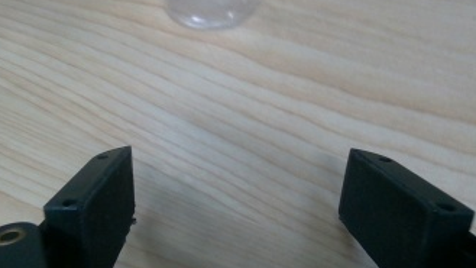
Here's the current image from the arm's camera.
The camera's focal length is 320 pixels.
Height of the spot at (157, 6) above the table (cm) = 0.0
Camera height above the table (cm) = 10.6
